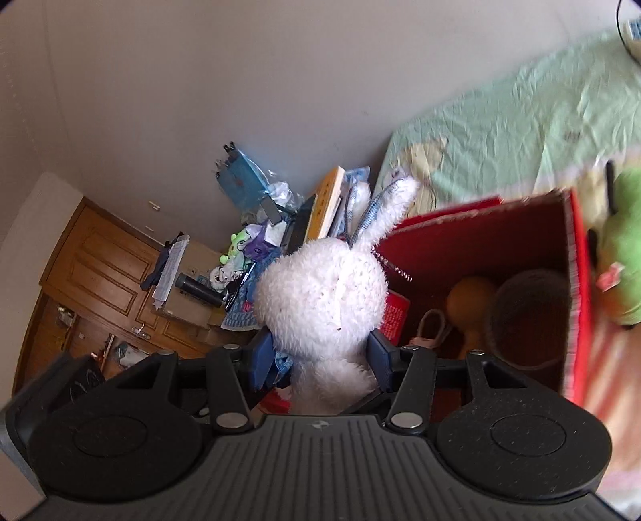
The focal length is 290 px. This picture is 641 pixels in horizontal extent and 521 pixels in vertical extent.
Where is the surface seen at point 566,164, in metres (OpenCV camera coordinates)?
(0.285, -0.111, 0.248)

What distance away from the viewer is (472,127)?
418 mm

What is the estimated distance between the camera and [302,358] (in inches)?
4.84

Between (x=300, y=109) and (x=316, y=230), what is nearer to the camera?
(x=316, y=230)

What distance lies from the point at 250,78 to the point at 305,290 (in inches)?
27.85

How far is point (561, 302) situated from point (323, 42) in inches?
23.70

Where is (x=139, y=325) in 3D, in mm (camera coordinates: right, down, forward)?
(-1607, 579, 2215)

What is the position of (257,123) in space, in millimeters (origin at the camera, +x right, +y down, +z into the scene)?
(-183, -384, 769)

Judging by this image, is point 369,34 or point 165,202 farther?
point 165,202

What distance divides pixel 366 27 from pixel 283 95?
0.954ft

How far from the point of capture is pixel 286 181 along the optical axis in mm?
961

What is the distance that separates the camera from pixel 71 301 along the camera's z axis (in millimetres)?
1876

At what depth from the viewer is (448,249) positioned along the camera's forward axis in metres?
0.229

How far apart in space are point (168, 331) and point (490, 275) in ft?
8.754

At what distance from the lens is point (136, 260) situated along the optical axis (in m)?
2.272

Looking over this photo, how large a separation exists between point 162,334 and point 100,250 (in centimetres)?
93.7

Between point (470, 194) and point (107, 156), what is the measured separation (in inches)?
65.43

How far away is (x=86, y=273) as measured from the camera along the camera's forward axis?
1986 millimetres

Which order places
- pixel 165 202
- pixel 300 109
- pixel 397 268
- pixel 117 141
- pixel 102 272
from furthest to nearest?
pixel 102 272 > pixel 165 202 > pixel 117 141 > pixel 300 109 > pixel 397 268

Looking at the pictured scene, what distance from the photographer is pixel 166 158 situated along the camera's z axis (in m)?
1.075

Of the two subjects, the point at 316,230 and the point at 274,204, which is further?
the point at 274,204

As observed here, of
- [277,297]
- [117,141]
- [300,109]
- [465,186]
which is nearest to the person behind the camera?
[277,297]

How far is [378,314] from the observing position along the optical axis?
129 mm
